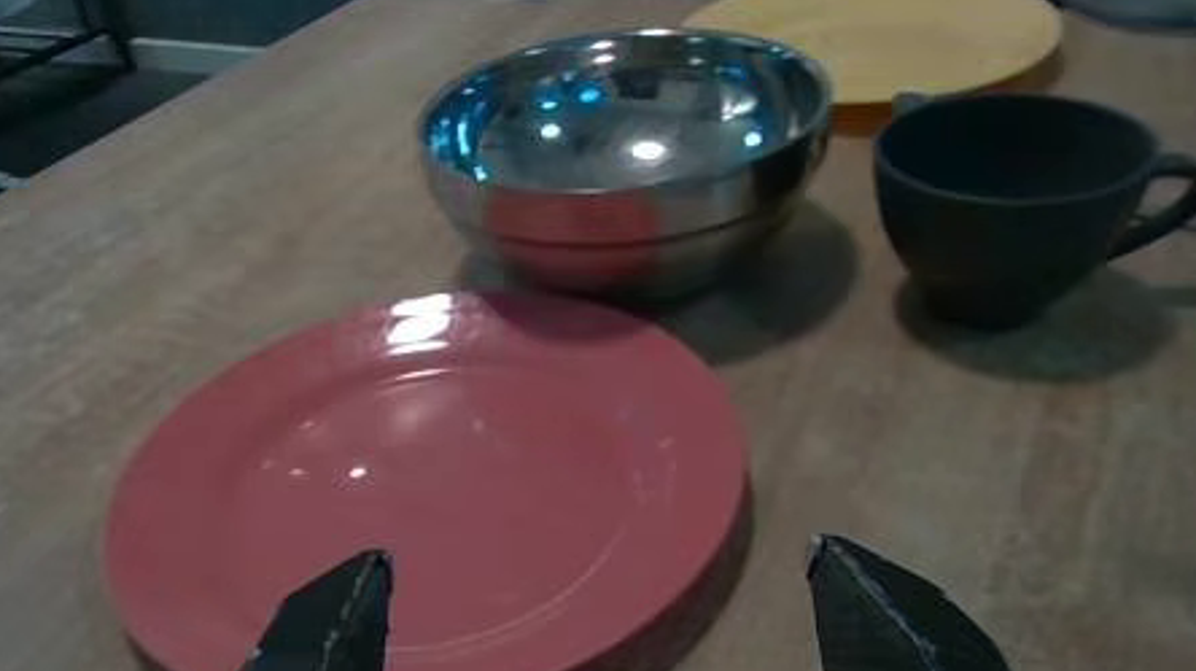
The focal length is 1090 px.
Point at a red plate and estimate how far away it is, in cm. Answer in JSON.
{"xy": [537, 448], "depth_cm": 37.7}
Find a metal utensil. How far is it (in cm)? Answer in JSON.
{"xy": [626, 163], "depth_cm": 47.3}
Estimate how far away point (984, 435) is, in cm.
36.4
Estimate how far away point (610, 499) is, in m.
0.351
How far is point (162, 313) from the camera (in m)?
0.497
